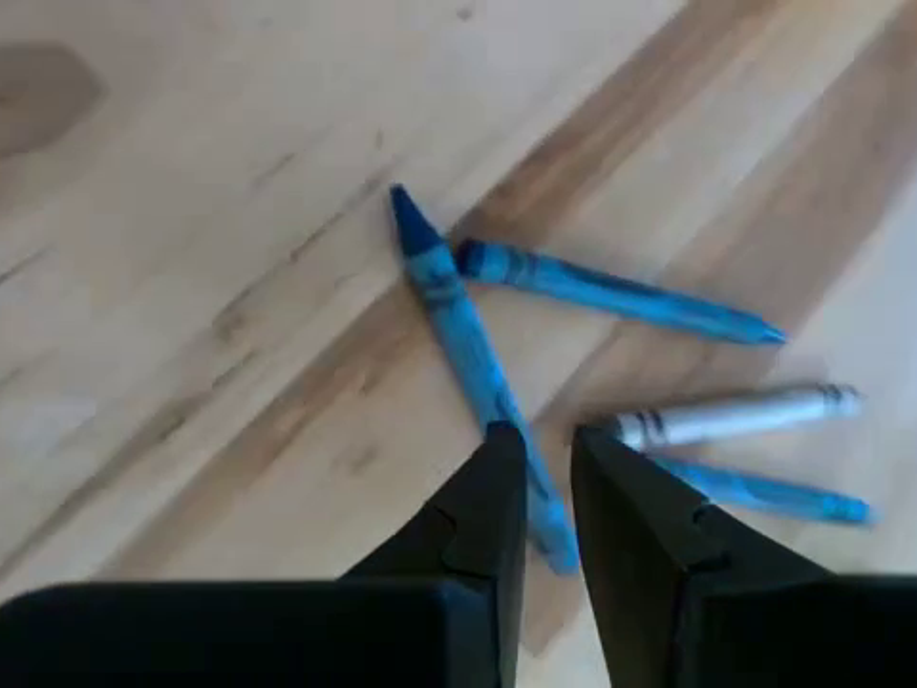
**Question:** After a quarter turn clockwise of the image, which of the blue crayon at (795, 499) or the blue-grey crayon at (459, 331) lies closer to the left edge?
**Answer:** The blue crayon.

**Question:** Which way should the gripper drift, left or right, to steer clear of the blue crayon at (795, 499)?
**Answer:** Left.

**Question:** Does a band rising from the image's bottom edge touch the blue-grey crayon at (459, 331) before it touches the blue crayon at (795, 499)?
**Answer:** No.

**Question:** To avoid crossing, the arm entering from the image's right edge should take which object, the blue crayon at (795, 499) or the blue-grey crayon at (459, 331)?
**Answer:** The blue crayon.

